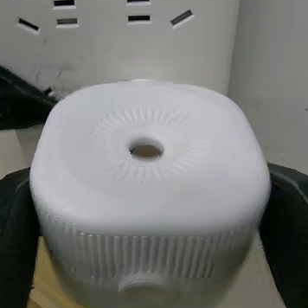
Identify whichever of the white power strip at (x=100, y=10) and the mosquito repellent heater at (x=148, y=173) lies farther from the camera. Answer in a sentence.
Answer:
In terms of distance to the camera, between the white power strip at (x=100, y=10) and the mosquito repellent heater at (x=148, y=173) the larger belongs to the white power strip.
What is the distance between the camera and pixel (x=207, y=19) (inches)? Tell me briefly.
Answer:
The depth of pixel (x=207, y=19) is 4 in.
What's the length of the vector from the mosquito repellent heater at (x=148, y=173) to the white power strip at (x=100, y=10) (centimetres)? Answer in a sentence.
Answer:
A straight line from the mosquito repellent heater at (x=148, y=173) to the white power strip at (x=100, y=10) would be 6 cm long.
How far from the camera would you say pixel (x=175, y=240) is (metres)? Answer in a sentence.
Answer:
From the viewpoint of this photo, pixel (x=175, y=240) is 0.07 m away.
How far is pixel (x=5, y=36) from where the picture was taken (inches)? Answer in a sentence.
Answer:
Seen from the camera, pixel (x=5, y=36) lies at a depth of 4 in.
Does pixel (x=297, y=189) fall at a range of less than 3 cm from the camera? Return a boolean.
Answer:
false
